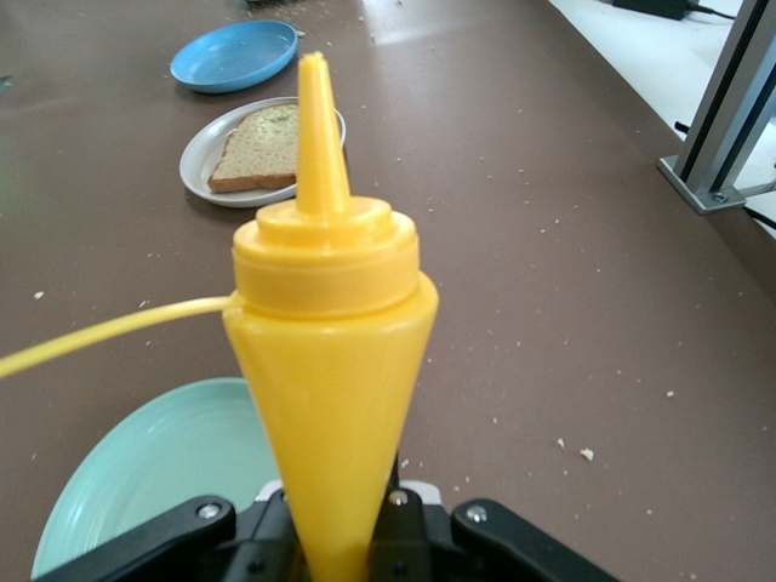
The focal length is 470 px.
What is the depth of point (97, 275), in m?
0.48
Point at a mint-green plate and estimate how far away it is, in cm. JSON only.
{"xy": [195, 441], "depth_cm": 35.1}
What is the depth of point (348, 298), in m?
0.09
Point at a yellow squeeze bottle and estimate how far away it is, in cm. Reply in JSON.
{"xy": [330, 321], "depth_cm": 8.6}
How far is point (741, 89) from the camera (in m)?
0.36
